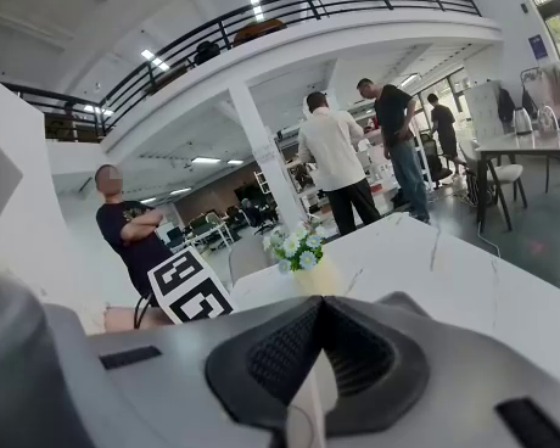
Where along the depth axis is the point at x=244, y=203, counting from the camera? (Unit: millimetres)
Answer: 5237 millimetres
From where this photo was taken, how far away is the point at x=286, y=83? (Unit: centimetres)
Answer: 278.8 centimetres
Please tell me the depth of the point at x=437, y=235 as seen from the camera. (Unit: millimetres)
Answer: 375 millimetres
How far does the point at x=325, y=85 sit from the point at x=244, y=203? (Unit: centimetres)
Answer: 362.6 centimetres
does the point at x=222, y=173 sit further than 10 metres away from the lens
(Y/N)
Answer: N
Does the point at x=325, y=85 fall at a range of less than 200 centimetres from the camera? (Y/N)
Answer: N
